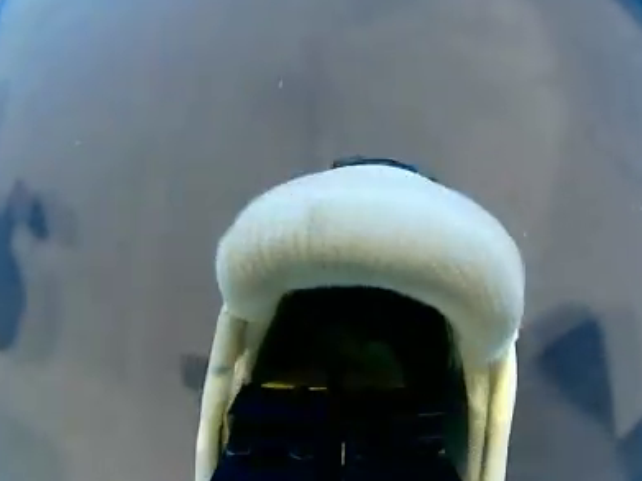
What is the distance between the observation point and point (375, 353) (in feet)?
0.30

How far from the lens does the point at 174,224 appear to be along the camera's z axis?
0.17 meters

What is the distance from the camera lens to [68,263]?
172mm

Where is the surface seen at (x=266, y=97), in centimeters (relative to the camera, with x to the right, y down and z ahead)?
(-2.9, -7.5, 17.2)

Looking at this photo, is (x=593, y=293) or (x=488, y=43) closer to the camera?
(x=593, y=293)

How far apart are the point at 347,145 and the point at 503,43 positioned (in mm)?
120

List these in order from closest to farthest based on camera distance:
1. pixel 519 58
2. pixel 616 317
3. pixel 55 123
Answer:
1. pixel 616 317
2. pixel 519 58
3. pixel 55 123

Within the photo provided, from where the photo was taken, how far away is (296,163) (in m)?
0.17

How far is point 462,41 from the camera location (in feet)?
0.54

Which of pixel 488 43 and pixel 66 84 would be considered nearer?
pixel 488 43

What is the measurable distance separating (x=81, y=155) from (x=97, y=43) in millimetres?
100

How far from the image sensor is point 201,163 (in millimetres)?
170

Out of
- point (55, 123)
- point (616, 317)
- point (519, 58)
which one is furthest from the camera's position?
point (55, 123)

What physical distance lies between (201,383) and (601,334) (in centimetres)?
21.0

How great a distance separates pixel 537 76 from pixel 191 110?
0.667 feet

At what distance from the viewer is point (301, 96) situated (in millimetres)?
170

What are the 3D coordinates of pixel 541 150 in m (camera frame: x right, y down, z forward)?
(0.117, -0.047, 0.153)

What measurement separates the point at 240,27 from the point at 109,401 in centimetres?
23.8

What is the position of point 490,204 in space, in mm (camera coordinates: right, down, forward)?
(81, -17, 153)

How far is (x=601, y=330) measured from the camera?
0.448ft

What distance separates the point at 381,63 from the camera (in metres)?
0.17

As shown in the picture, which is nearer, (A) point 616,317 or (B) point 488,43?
(A) point 616,317

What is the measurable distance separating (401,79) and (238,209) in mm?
108
